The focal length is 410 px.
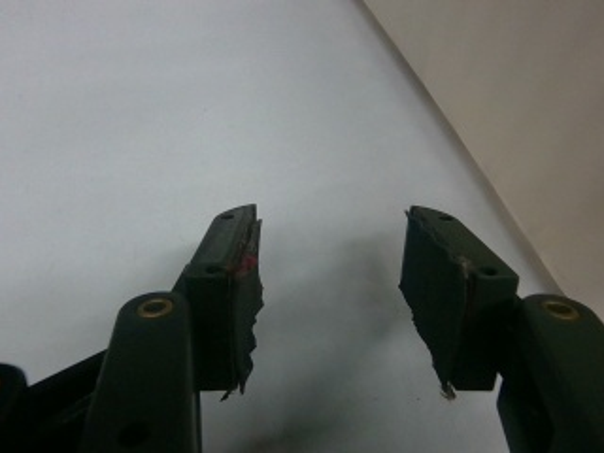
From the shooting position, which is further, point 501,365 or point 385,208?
point 385,208

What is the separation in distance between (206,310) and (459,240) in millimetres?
49

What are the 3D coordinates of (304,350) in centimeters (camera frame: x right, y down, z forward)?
(0.1, 3.3, 11.0)

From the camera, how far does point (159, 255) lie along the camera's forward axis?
0.124 m

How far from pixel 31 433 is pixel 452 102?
14.2 cm

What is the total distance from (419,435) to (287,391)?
0.034 meters

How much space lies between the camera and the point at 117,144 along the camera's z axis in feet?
0.488

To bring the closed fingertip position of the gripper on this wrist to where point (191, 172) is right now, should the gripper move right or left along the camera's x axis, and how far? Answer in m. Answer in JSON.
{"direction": "left", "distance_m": 0.046}

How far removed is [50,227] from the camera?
129 millimetres

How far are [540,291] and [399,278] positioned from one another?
0.121ft

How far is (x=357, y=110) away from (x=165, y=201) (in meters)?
0.081

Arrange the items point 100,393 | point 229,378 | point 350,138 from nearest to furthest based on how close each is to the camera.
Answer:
point 100,393, point 229,378, point 350,138

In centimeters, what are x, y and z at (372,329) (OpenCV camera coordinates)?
(2.0, 2.8, 11.4)

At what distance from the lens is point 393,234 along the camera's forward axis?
13.0 cm

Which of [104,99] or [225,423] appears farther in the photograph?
[104,99]

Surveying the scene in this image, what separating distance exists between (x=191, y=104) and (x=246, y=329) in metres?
0.110

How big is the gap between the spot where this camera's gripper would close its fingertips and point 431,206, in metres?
0.044

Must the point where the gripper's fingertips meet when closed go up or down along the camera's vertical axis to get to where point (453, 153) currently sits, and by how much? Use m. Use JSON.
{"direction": "up", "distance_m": 0.034}

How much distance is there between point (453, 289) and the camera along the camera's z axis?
72 millimetres

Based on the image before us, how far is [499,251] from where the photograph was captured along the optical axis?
0.128 meters

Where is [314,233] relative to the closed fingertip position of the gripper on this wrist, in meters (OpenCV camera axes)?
(-0.004, -0.005, 0.016)

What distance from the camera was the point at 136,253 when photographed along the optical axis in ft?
0.409

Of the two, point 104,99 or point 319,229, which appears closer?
point 319,229

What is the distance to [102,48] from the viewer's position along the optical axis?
0.589 ft

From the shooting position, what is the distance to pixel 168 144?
149mm

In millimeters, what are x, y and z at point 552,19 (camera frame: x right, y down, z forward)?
(56, -47, 93)

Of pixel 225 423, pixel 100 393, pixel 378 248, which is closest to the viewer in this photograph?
pixel 100 393
